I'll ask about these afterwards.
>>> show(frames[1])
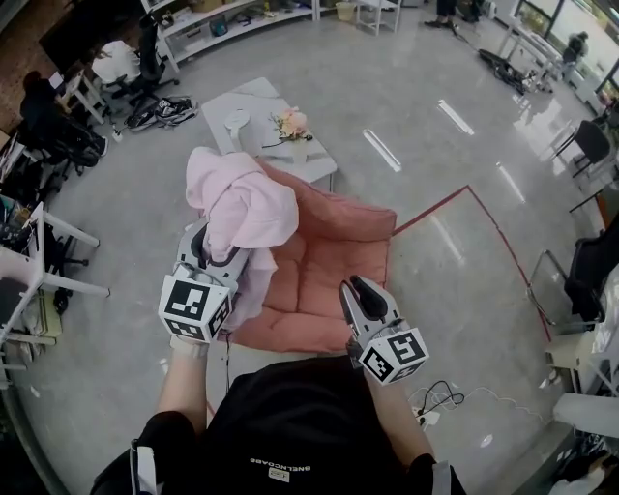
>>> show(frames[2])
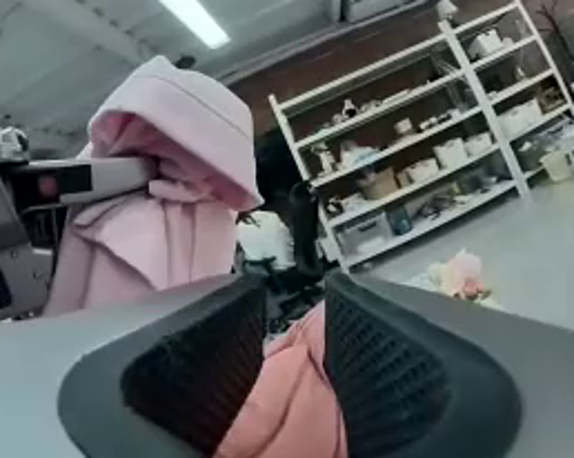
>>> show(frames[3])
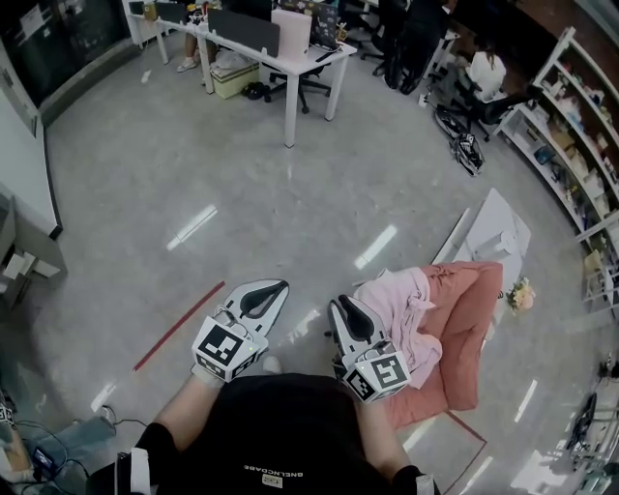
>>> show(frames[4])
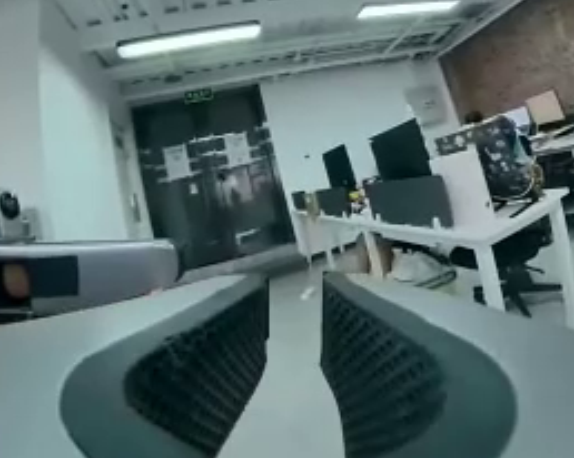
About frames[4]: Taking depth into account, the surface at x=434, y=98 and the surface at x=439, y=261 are 11.3 feet apart.
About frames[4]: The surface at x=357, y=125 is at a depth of 15.7 feet.
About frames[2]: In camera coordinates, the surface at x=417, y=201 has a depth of 12.8 feet.
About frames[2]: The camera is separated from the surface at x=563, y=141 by 9.9 feet.
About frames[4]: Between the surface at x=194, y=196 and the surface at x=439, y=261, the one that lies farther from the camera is the surface at x=194, y=196.
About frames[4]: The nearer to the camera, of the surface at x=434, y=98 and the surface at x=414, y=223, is the surface at x=414, y=223.
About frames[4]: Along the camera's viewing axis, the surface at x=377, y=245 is 8.7 feet out.
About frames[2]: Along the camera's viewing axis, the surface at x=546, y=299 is 6.3 feet out.
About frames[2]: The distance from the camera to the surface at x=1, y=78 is 8.1 feet.
